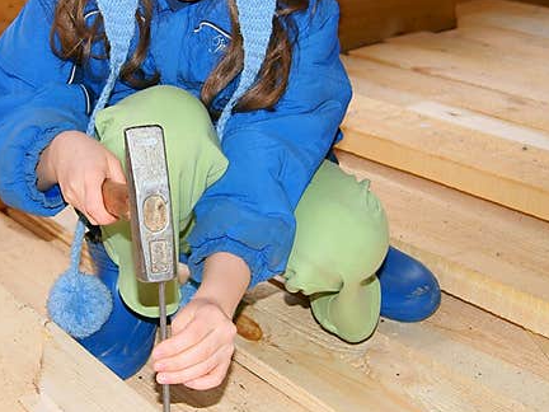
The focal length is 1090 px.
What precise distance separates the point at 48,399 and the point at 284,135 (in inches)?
20.4

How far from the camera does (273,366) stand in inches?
68.0

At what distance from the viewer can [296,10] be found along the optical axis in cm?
168

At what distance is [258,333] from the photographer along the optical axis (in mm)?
1828

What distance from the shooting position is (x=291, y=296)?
1.96 meters

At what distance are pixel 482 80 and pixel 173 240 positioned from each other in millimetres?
1933

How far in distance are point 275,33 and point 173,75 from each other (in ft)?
0.62

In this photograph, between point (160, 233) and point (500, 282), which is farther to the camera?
point (500, 282)

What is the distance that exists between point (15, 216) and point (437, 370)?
981mm

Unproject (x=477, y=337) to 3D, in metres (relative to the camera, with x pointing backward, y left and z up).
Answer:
(-1.85, -0.33, -0.22)

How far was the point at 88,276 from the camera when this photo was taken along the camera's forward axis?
1.64m

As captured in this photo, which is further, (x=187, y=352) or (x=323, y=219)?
(x=323, y=219)

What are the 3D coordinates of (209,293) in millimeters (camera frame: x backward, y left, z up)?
(-1364, 82, -109)

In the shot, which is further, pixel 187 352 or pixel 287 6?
pixel 287 6

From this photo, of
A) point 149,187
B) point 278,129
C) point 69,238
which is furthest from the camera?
point 69,238

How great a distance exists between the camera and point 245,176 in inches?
61.8

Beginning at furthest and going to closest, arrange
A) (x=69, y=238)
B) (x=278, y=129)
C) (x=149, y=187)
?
(x=69, y=238) → (x=278, y=129) → (x=149, y=187)

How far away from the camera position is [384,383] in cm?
170

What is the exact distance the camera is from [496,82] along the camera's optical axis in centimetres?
296

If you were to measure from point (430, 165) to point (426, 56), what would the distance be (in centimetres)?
91

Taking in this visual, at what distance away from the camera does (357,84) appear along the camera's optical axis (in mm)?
2954

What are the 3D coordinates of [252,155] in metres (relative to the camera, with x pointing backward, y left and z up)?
(-1.59, 0.03, 0.07)

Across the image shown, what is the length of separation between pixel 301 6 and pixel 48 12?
0.39m
